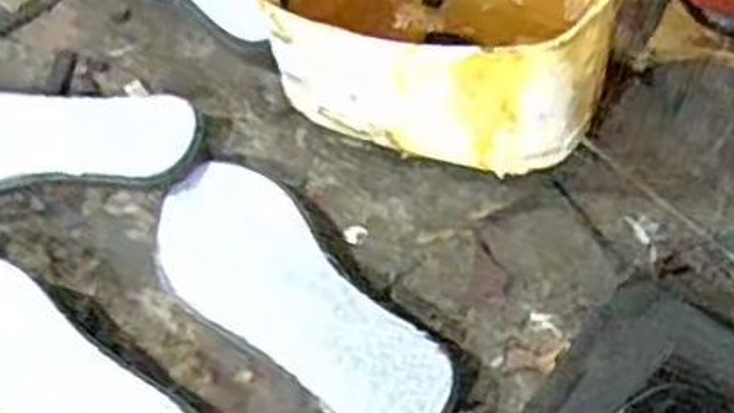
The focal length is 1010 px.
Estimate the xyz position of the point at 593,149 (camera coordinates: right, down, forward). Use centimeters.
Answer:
(14.1, -3.5, 61.6)

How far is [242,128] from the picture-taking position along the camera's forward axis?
2.184ft

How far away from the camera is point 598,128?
627 mm

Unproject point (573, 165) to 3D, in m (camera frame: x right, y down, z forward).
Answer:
(0.127, -0.025, 0.612)

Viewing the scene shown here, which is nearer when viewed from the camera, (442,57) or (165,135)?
(442,57)

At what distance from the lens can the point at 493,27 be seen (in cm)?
58.0

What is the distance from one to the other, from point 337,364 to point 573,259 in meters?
0.149

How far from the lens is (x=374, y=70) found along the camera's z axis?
553mm

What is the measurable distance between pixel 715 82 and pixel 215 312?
336mm

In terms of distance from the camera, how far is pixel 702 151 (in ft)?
1.975

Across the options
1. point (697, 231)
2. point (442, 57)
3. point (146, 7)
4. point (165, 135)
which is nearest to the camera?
point (442, 57)

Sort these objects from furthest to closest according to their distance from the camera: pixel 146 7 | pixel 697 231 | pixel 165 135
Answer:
pixel 146 7 → pixel 165 135 → pixel 697 231

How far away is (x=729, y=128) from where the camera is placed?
0.604m

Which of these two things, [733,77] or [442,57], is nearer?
[442,57]

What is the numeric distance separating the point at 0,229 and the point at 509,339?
1.078 feet

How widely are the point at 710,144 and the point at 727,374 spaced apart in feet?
0.522

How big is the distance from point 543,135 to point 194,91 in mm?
249

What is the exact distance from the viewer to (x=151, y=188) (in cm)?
63.7

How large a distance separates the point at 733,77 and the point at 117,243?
0.398 metres

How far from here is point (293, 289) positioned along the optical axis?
58.2 cm

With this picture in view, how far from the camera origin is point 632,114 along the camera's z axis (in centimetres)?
62.5

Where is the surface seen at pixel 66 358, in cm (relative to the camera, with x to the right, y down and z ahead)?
(-16.4, 8.4, 57.3)

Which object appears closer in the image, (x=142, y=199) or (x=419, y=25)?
(x=419, y=25)
